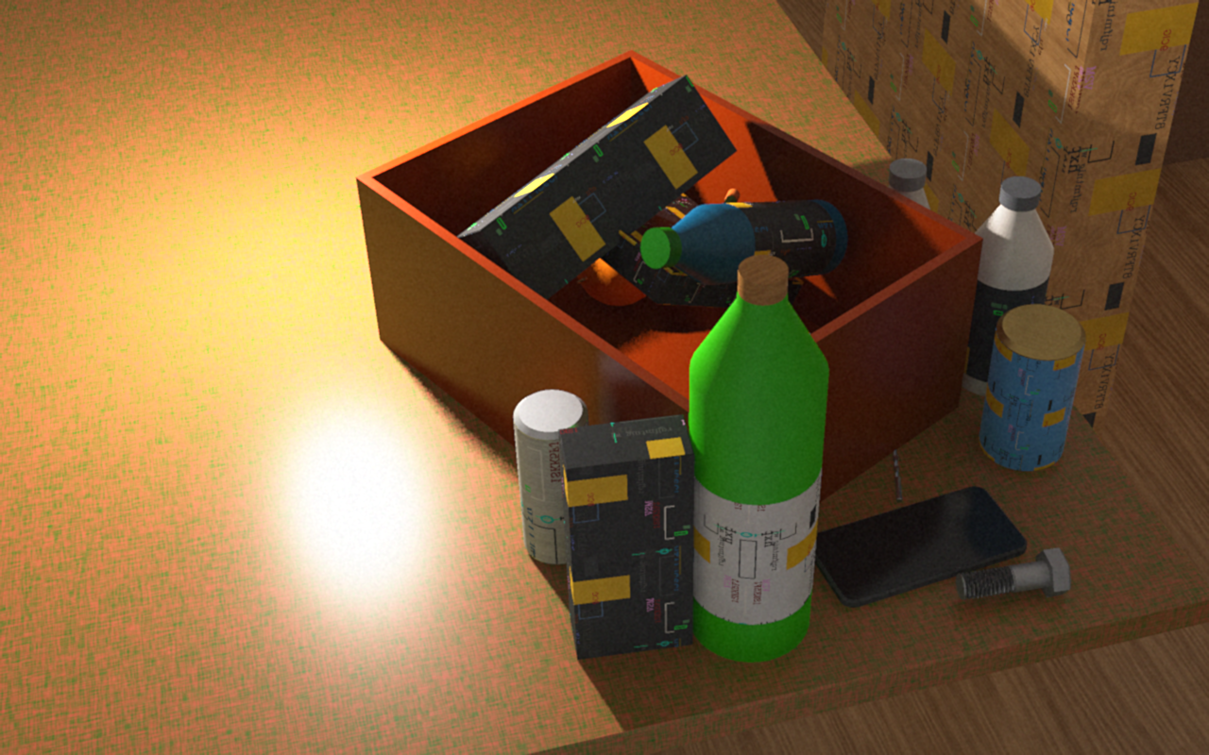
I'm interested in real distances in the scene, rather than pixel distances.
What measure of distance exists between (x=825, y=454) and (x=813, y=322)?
0.737ft

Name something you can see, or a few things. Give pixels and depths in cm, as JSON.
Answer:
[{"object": "phone", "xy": [916, 545], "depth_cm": 124.2}, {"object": "box", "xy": [629, 534], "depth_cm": 110.4}]

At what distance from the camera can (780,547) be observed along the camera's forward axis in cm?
110.1

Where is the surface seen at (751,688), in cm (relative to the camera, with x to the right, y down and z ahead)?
(10.2, 21.6, 115.4)

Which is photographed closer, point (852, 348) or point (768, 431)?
point (768, 431)

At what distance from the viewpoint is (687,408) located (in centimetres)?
112.3

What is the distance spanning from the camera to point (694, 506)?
1.111 meters

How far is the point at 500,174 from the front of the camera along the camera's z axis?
1.448 metres

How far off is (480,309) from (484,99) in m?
0.539

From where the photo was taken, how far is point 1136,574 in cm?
122.5

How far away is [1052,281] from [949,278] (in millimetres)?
1155

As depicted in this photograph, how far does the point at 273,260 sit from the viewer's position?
5.106 ft

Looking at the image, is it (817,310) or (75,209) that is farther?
(75,209)

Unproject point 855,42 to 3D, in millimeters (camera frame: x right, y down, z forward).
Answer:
(435, -580, 2887)

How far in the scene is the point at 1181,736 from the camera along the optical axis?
2214mm

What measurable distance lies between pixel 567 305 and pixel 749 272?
498 mm

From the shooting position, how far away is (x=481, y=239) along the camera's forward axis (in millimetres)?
1281

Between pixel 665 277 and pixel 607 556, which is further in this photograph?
pixel 665 277
